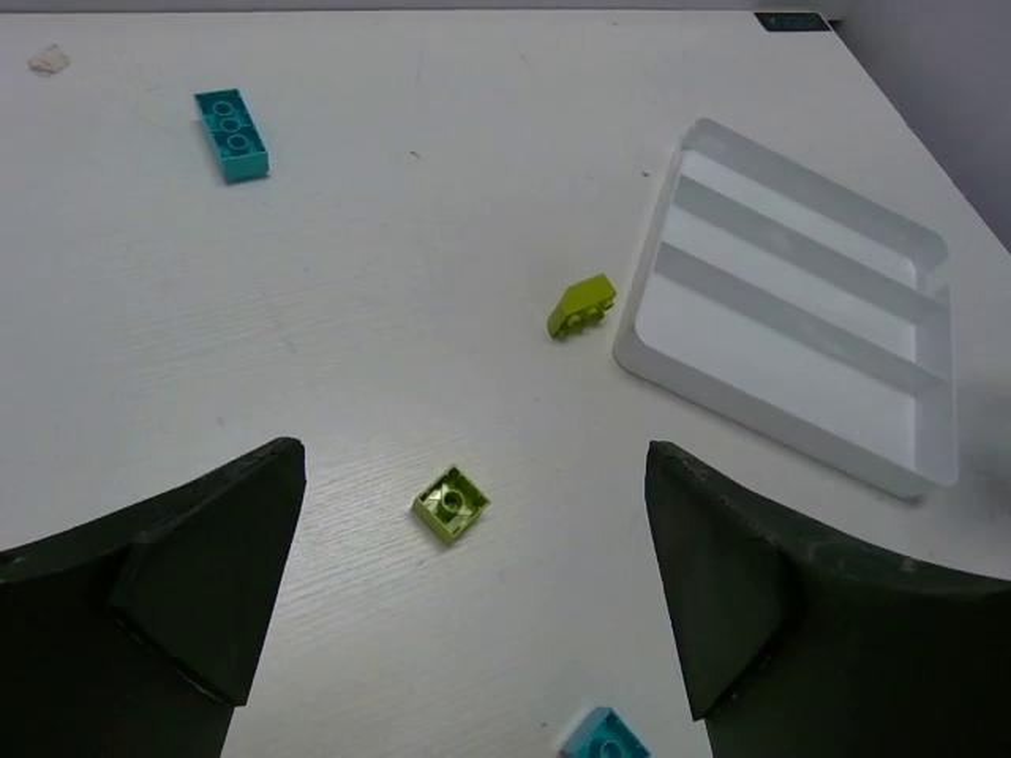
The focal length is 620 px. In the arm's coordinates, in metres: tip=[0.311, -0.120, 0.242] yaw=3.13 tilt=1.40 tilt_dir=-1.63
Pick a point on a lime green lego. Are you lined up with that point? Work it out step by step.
Lime green lego: pixel (585, 303)
Where the gripper would land, going straight down: (375, 606)
Error right in the picture ≈ 0.120 m
Error up in the picture ≈ 0.200 m
Picture right, in the arm's axes = (cos(yaw), sin(yaw)) = (cos(3.13), sin(3.13)) = (-1.000, 0.012)
Picture up, in the arm's axes = (-sin(yaw), cos(yaw)) = (-0.012, -1.000)
Move = error right × picture right + error up × picture up = 0.120 × (-1.000, 0.012) + 0.200 × (-0.012, -1.000) = (-0.122, -0.199) m
Goal = tip + move = (0.311, -0.120) + (-0.122, -0.199) = (0.189, -0.319) m
Length of the move = √((-0.122)² + (-0.199)²) = 0.233 m
Lined up (within 0.02 m)? 0.233 ≥ 0.02, so no
